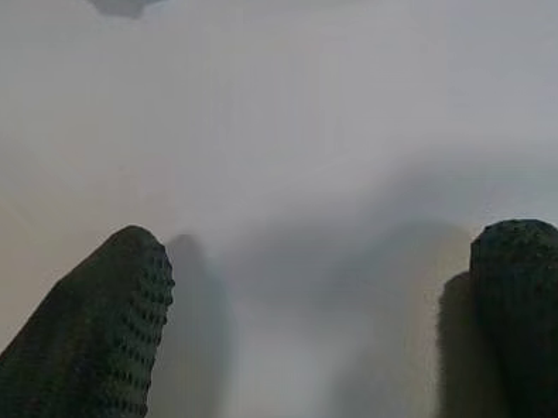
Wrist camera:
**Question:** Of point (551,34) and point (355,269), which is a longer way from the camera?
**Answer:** point (551,34)

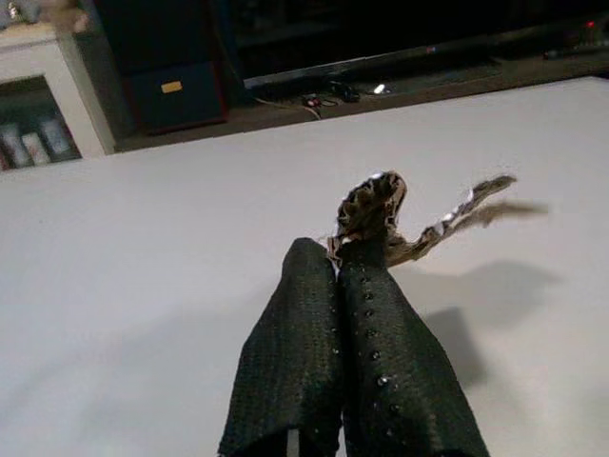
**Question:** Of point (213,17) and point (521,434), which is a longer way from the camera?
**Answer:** point (213,17)

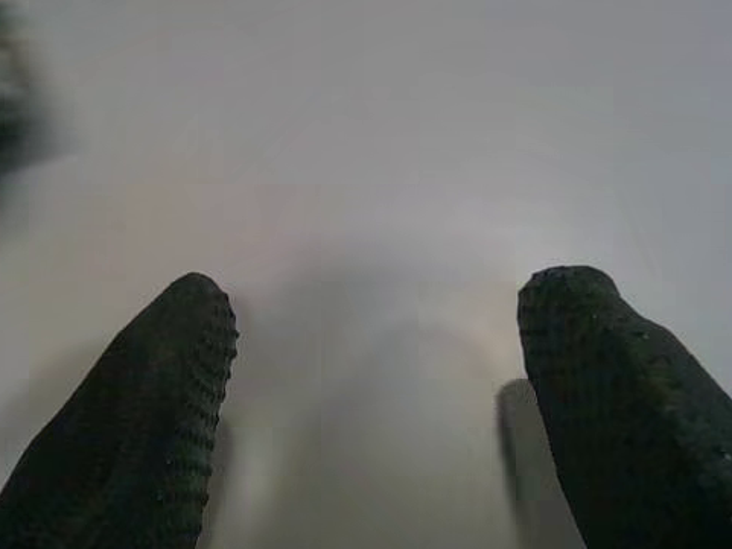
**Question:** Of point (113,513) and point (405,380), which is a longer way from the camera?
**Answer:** point (405,380)

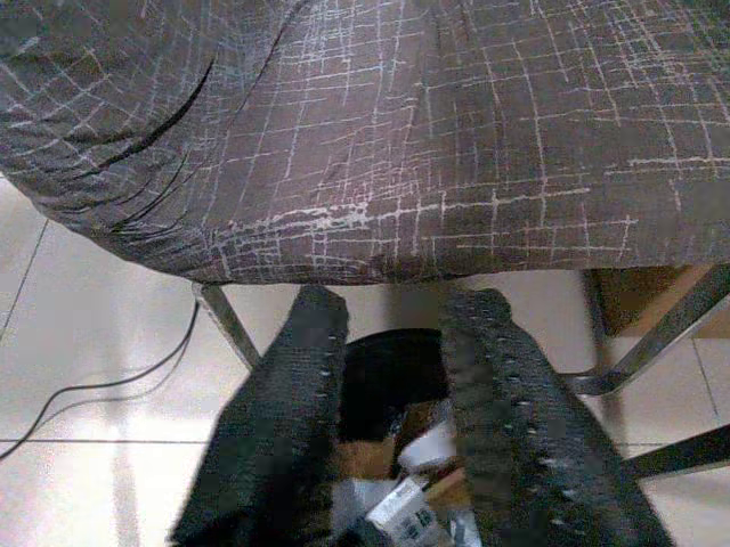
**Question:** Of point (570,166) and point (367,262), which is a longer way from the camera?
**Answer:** point (367,262)

